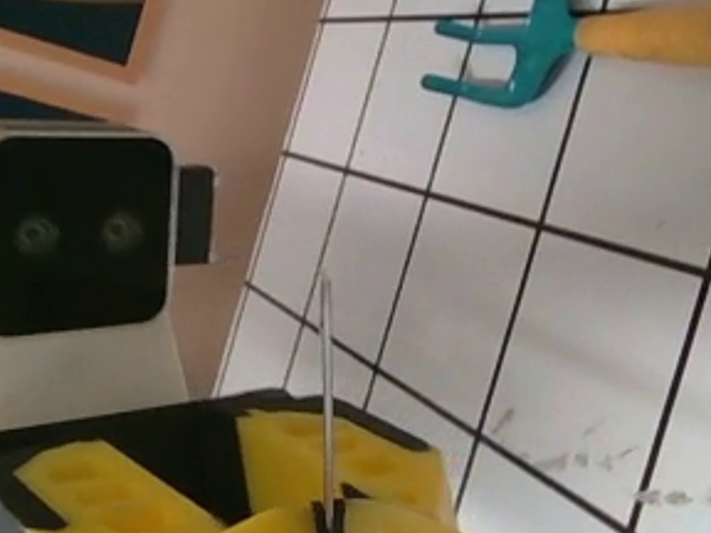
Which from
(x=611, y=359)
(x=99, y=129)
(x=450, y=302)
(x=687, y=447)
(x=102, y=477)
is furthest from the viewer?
(x=450, y=302)

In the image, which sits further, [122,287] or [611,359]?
[611,359]

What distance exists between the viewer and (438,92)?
54.7 centimetres

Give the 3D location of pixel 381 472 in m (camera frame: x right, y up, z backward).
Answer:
(0.004, -0.034, -0.163)

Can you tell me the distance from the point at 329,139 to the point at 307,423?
1.587ft

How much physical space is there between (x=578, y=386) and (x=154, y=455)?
25.0 cm

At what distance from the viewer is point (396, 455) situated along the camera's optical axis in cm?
17.1

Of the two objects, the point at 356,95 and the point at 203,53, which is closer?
the point at 356,95

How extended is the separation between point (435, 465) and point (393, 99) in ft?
1.44

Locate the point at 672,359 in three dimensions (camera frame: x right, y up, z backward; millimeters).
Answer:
(117, -34, -369)

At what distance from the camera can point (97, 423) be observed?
0.635 feet

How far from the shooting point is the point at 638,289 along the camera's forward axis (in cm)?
39.0

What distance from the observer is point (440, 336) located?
50.0 cm

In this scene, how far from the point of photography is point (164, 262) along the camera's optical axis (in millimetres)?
211

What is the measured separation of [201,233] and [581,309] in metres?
0.23

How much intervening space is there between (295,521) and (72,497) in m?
0.07

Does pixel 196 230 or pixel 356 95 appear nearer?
pixel 196 230

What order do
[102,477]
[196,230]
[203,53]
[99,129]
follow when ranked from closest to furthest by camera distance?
[102,477], [99,129], [196,230], [203,53]

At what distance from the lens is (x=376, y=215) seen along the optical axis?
22.76 inches

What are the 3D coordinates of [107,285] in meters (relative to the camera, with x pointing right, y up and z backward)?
(-0.053, -0.004, -0.205)

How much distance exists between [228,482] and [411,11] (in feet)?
1.47

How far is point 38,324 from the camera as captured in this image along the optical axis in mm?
198

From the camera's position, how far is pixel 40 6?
68.3 centimetres
